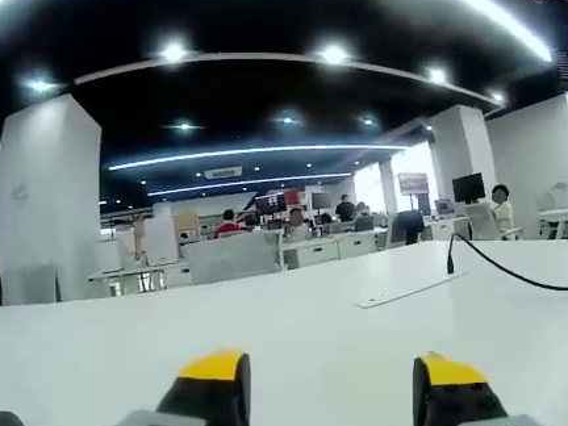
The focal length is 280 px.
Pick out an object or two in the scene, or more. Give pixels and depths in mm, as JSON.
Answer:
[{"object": "strip", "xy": [410, 289], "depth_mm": 518}]

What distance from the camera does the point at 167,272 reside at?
83.44 inches

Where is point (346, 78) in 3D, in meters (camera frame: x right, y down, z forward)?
(0.829, -1.927, 3.548)

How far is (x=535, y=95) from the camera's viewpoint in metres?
3.083

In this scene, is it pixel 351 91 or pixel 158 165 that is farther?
pixel 158 165

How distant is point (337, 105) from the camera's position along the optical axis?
171.49 inches

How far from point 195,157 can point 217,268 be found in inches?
181.56

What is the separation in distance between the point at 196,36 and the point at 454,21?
2.786 meters

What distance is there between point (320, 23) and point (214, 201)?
4.293 m

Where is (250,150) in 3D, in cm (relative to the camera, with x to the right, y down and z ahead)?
(-66.1, -119.5, 523.8)

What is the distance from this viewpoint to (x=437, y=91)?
375.9cm

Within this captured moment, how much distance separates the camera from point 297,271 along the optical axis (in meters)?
1.020

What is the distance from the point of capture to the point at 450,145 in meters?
3.953

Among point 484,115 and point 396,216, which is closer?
point 396,216

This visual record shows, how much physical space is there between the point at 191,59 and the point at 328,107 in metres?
2.643

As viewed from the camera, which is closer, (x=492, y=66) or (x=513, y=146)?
(x=492, y=66)

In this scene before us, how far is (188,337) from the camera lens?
1.462 feet

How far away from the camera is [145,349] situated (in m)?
0.395
